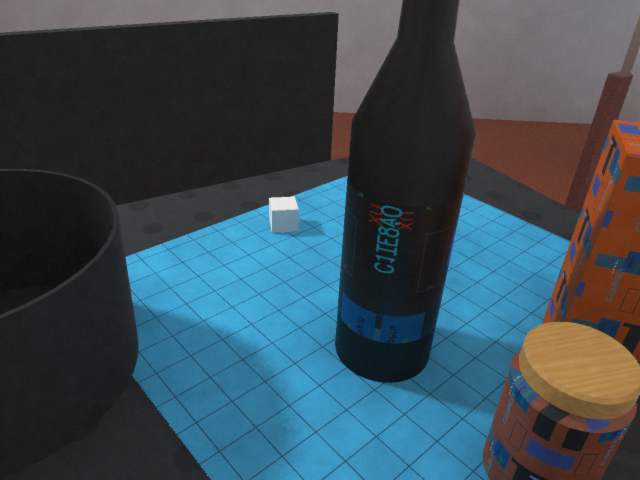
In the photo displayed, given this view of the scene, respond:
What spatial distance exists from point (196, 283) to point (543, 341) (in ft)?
1.012

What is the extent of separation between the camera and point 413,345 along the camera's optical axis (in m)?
0.378

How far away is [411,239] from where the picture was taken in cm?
32.6

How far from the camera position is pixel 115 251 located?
0.341 meters

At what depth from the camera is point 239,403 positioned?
373mm

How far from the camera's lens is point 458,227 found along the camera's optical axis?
23.24 inches

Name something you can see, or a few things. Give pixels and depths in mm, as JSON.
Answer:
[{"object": "block", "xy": [283, 214], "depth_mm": 554}]

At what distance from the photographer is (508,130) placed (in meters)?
3.449

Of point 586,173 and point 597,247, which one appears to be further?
point 586,173

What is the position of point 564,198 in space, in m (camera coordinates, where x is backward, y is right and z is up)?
(-2.658, 1.231, 0.209)

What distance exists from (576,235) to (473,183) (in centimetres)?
29.9

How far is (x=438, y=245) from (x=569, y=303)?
0.386 feet

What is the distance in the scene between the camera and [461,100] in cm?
29.9

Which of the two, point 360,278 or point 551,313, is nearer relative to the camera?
point 360,278

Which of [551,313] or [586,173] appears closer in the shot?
[551,313]

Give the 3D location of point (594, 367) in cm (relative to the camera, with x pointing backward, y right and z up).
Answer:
(-27.3, 14.2, -6.6)

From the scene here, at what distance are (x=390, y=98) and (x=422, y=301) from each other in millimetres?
139

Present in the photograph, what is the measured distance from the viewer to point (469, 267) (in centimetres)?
52.5
